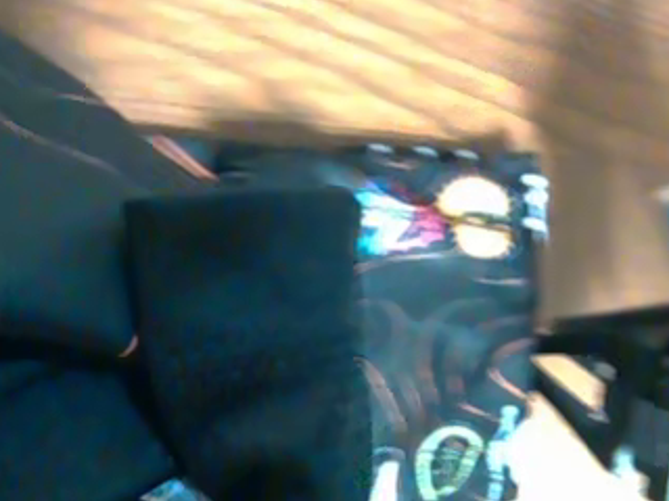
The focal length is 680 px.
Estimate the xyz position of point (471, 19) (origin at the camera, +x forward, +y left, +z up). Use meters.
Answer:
(0.330, -0.063, 0.108)

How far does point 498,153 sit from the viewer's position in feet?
1.08

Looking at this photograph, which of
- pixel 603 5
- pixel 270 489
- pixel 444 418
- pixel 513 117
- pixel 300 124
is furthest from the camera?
pixel 603 5

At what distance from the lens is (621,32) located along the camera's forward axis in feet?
1.34

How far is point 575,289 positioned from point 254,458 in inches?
13.76

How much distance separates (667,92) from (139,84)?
0.35 m

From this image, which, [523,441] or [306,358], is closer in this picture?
[306,358]

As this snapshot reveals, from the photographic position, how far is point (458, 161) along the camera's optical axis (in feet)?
1.03

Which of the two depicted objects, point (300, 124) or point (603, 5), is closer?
point (300, 124)

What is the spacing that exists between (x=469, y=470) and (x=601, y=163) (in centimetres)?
19.6

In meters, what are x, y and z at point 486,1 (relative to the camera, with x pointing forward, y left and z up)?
(0.335, -0.071, 0.118)

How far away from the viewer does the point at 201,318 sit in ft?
0.30

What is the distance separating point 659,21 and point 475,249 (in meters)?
0.22

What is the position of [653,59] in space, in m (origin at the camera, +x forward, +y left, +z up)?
(0.432, -0.192, 0.115)

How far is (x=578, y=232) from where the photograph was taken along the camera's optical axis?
397 mm

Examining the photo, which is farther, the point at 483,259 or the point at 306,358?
the point at 483,259

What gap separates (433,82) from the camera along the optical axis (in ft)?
1.04

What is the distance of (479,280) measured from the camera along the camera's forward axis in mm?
319

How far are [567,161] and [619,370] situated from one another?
0.461 ft

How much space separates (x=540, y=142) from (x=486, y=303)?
0.10 m

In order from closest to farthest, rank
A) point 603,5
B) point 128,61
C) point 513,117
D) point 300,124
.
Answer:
point 128,61, point 300,124, point 513,117, point 603,5

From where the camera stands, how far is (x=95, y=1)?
221 millimetres

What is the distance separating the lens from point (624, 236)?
428 mm
